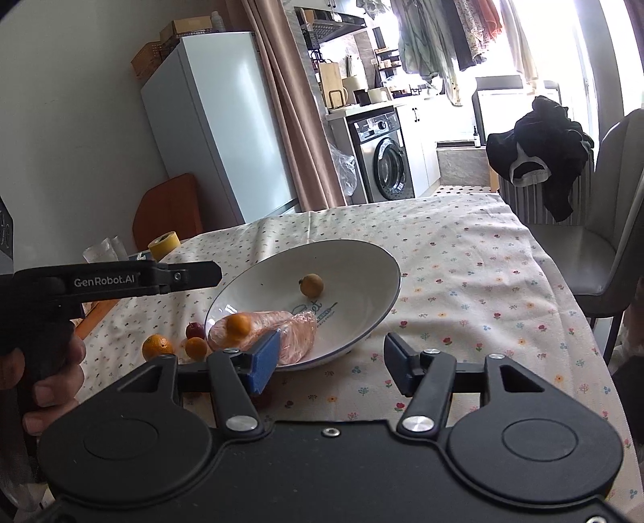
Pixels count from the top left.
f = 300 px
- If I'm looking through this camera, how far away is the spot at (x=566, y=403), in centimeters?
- 5.0 centimeters
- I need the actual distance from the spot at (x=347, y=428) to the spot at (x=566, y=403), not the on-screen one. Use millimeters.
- 54 millimeters
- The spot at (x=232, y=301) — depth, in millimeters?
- 337 millimeters
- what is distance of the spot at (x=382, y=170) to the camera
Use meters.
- 1.878 meters
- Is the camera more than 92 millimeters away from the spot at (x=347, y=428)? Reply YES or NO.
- NO
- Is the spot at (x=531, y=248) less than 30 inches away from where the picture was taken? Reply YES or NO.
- YES
